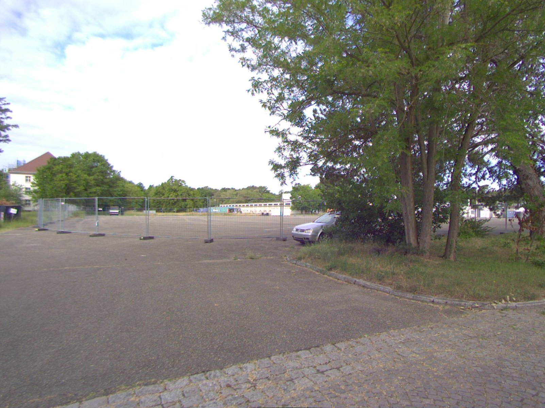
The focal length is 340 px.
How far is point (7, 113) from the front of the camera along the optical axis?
78.8 metres

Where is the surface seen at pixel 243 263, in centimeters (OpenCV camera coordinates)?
(-78, 155, 912)

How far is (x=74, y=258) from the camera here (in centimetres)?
971

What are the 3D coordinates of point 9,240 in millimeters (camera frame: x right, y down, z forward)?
(-10691, 1416, 14299)

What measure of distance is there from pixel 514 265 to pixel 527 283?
1.17 meters

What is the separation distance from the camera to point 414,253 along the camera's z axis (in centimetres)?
870

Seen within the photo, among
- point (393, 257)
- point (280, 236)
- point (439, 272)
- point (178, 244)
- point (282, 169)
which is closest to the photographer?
point (439, 272)

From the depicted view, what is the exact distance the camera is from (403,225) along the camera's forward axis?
937 cm

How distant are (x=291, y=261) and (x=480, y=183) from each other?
1548 centimetres

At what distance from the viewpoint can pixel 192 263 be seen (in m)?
9.05

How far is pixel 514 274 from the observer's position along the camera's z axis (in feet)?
22.2

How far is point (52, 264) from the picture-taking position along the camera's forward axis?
28.5 feet

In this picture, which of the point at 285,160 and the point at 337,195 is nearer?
the point at 337,195

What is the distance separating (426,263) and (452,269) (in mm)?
1007

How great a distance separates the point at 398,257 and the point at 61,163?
248 ft

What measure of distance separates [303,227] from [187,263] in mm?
5979

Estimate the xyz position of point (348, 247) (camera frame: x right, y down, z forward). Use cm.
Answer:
(230, 127, 997)

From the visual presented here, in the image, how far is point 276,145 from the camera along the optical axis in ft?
37.5

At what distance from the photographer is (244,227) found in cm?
2277

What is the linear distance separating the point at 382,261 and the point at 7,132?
91469 millimetres

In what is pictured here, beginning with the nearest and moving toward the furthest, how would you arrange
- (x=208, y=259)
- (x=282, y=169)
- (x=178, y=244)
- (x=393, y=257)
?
(x=393, y=257) < (x=208, y=259) < (x=282, y=169) < (x=178, y=244)

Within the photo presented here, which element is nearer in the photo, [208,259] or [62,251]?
[208,259]
